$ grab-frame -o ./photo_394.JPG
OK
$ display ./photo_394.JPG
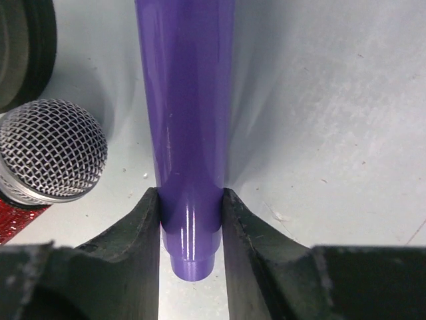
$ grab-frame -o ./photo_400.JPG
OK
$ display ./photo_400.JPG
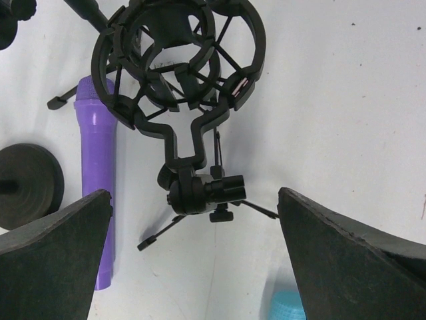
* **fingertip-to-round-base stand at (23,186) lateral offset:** Left by 0.20 m
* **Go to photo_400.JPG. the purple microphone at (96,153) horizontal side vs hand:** Left
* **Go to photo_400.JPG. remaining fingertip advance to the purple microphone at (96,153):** 0.12 m
